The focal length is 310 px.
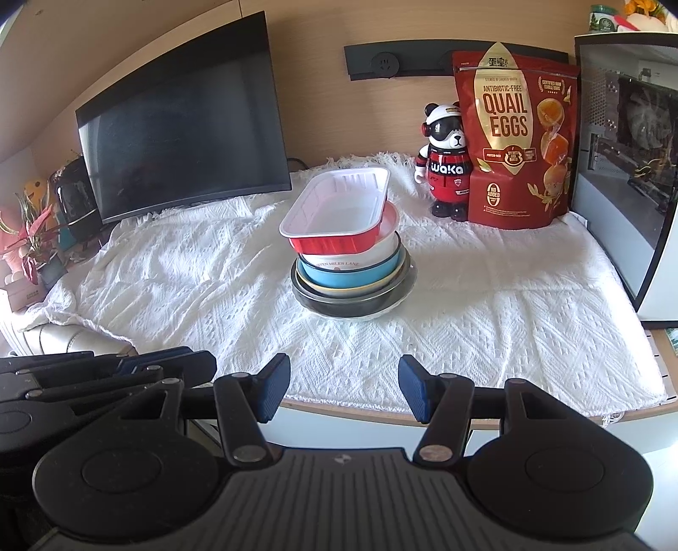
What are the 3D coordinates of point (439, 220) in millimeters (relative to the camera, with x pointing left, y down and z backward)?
(-202, -137, -633)

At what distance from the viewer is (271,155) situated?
63.6 cm

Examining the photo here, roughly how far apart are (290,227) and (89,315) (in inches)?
22.21

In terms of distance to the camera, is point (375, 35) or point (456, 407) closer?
point (456, 407)

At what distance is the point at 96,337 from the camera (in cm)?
43.8

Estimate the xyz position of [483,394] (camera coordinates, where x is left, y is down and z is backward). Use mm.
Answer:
(-41, 32, -83)

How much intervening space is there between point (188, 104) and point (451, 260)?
685 mm

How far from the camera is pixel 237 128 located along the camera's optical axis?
616 mm

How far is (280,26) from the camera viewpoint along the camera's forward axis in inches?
21.37

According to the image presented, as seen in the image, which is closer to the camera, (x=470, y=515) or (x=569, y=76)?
(x=470, y=515)

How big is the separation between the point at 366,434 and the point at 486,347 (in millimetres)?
184

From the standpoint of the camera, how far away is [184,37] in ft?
1.870

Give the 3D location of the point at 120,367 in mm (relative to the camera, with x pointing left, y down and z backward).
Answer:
(118, 43, -133)

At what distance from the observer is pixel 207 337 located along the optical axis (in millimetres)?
461

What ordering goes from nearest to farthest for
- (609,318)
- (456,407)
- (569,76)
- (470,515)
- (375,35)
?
(470,515)
(456,407)
(609,318)
(569,76)
(375,35)

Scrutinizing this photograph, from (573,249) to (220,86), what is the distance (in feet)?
2.671

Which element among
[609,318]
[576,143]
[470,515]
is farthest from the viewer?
[576,143]

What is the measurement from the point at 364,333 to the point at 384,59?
56.1 centimetres

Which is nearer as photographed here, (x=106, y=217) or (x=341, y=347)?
(x=341, y=347)

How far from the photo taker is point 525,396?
7.6cm

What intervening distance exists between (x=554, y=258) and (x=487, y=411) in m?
0.537

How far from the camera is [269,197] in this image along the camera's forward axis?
2.263ft

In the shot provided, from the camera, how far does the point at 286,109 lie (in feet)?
2.249
